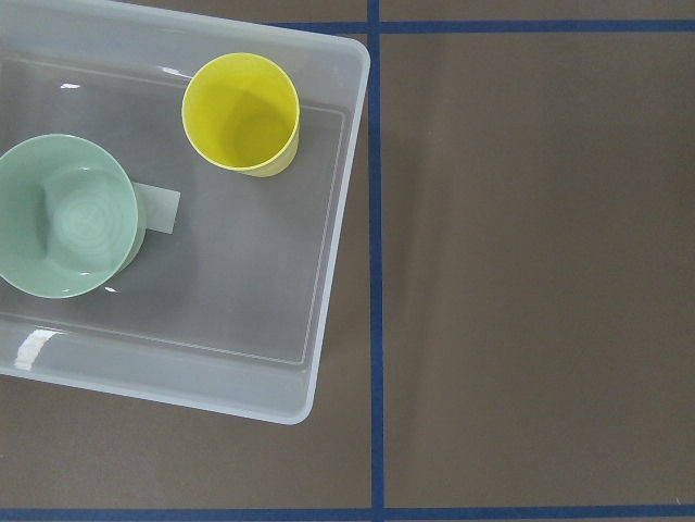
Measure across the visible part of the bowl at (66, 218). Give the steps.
True size ≈ 11.8 cm
Edge pixels: (73, 136), (73, 296)
Size in the image = 296 − 136 = 160 px
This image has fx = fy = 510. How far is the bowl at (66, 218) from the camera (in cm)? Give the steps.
Depth = focal length × true size / size in the image = 510 × 11.8 / 160 = 37.6 cm
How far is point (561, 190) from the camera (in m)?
0.409
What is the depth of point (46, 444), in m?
0.413
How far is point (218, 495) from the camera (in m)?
0.411
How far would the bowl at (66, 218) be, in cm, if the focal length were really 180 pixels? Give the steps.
Depth = focal length × true size / size in the image = 180 × 11.8 / 160 = 13.3 cm
